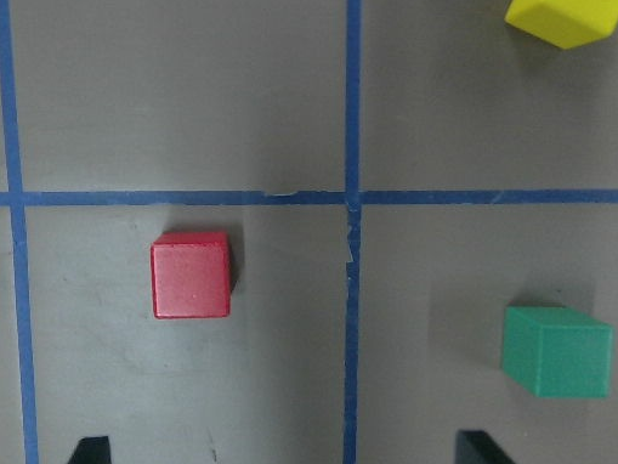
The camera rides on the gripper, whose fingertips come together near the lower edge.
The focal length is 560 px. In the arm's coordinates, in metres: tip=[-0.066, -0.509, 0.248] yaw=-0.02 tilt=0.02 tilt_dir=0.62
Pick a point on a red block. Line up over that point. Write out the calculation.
Red block: pixel (190, 260)
Going straight down, the gripper lands at: (249, 287)
Gap right in the picture: about -0.040 m
Gap up in the picture: about 0.027 m
Picture right, in the arm's axes = (cos(yaw), sin(yaw)) = (cos(-0.02), sin(-0.02)) = (1.000, -0.020)
Picture up, in the arm's axes = (-sin(yaw), cos(yaw)) = (0.020, 1.000)
Move = gap right * picture right + gap up * picture up = -0.040 * (1.000, -0.020) + 0.027 * (0.020, 1.000) = (-0.039, 0.028) m
New position = tip + move = (-0.066, -0.509) + (-0.039, 0.028) = (-0.105, -0.481) m
Distance to move = sqrt((-0.039)^2 + 0.028^2) = 0.048 m
Already lined up (within 0.02 m)? 0.048 >= 0.02, so no
